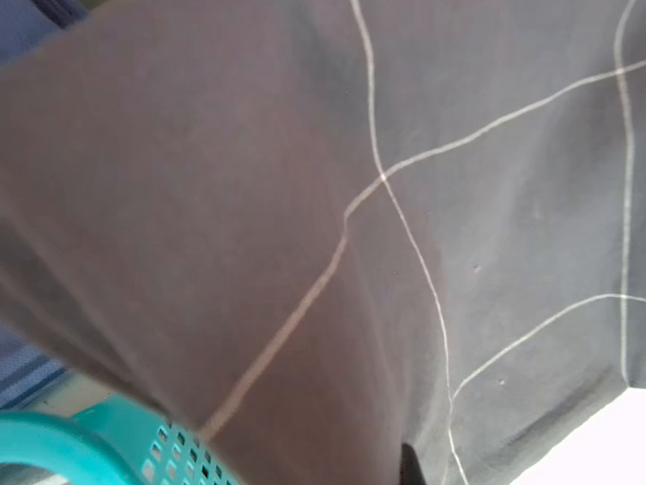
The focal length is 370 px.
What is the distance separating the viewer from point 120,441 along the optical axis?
11.7 cm

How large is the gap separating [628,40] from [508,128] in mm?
40

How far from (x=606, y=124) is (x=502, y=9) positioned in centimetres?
5.1

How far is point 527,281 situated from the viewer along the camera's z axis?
132mm

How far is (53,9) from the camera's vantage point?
0.14 m

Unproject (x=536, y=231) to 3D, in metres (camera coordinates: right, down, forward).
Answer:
(0.078, -0.004, 0.123)

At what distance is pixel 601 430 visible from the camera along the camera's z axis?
0.23 metres

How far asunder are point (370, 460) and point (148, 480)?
0.244ft

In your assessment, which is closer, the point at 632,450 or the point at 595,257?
the point at 595,257

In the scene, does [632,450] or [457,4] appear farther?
[632,450]

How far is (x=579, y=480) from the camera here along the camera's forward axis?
233mm

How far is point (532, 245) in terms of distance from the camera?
12.5cm

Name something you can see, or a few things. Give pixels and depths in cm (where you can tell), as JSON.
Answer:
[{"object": "pillowcase", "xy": [421, 191]}, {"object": "basket", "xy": [81, 445], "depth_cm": 10.9}]

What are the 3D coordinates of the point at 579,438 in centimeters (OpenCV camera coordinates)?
(18.0, 12.9, 22.7)

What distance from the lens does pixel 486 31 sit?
95 mm

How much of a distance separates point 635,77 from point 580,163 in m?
0.03

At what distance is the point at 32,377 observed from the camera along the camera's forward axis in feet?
0.68
